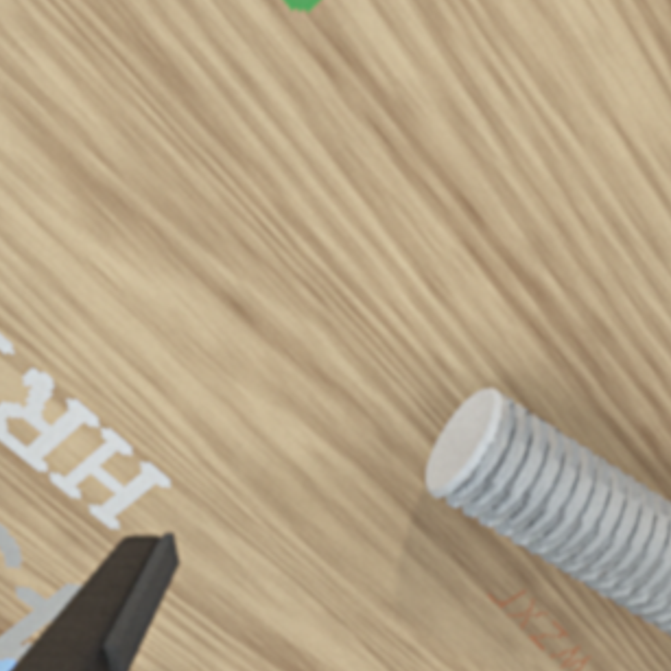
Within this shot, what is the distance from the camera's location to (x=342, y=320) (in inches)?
4.92

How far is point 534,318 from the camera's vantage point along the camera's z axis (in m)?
0.122

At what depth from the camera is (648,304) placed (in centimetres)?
11.9

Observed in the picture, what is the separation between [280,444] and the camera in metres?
0.135
